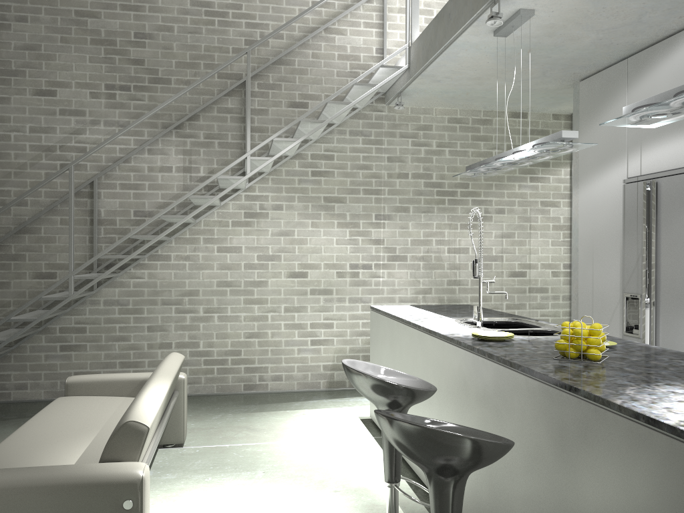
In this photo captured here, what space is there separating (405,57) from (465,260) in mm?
2240

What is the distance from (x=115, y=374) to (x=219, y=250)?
1.95 metres

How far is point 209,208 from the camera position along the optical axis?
234 inches

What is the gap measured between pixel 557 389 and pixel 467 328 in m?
1.42

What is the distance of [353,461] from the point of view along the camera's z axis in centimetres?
407

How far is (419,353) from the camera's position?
3.73 m

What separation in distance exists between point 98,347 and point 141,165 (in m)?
1.82

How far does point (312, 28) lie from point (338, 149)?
127 cm

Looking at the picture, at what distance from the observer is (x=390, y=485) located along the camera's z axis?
2.73 meters

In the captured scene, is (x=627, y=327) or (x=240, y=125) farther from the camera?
(x=240, y=125)

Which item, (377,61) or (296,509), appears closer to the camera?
(296,509)

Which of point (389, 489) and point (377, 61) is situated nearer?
point (389, 489)

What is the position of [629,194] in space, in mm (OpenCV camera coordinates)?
(2228, -484, 4590)

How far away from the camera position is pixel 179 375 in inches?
171

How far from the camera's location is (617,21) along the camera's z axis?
400cm

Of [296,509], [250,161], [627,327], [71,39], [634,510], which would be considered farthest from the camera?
[71,39]

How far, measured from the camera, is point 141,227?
16.3 feet

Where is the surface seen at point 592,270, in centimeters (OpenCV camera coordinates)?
(217, 12, 514)

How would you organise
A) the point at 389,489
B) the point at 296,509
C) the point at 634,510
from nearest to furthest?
the point at 634,510 → the point at 389,489 → the point at 296,509

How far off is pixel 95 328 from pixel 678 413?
5.29 meters

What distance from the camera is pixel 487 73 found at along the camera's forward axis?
514cm

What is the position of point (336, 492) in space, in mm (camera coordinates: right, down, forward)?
(-30, 1411, 3541)

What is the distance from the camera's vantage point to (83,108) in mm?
5733
